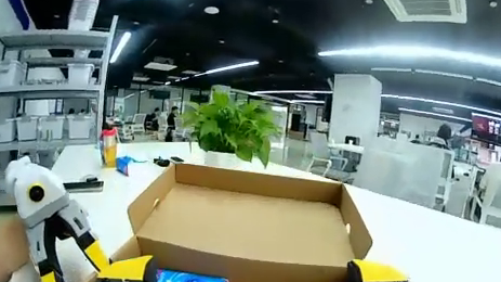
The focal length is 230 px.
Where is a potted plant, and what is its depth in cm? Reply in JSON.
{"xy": [231, 129], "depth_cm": 73.2}
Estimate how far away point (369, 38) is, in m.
2.867
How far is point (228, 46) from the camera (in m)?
4.244
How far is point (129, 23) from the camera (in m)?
3.116
